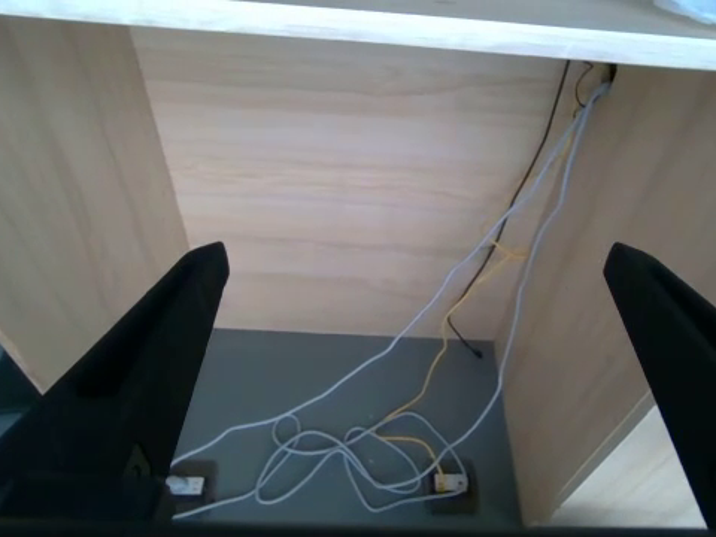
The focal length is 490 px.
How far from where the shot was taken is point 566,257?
0.84 m

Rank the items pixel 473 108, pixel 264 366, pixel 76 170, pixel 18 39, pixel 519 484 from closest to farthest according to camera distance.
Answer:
pixel 18 39, pixel 76 170, pixel 473 108, pixel 519 484, pixel 264 366

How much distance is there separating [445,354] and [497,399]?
157 millimetres

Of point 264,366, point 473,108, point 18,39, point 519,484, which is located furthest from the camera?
point 264,366

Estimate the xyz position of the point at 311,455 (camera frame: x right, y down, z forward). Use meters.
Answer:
(-0.095, 0.392, 1.046)

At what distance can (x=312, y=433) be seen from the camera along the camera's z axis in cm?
107.5

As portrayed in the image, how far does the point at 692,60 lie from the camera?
0.975 ft

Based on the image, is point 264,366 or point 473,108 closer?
point 473,108

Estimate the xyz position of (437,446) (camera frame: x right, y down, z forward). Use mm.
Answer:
(172, 382, 1056)

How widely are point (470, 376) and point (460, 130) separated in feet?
1.91

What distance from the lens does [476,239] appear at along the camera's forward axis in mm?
1011

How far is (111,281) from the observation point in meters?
0.76

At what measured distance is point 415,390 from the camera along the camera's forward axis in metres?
1.14

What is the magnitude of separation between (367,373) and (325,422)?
5.85 inches

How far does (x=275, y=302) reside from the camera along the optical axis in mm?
1165

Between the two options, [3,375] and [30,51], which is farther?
[3,375]

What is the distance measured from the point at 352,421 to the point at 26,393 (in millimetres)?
684

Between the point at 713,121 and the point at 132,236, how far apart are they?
2.612 ft

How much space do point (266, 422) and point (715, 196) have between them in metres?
0.91

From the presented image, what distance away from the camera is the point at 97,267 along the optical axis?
72.2 centimetres

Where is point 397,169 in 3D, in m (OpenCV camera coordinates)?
(0.073, -0.175, 0.907)

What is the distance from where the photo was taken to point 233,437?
3.510ft

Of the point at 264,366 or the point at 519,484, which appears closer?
the point at 519,484
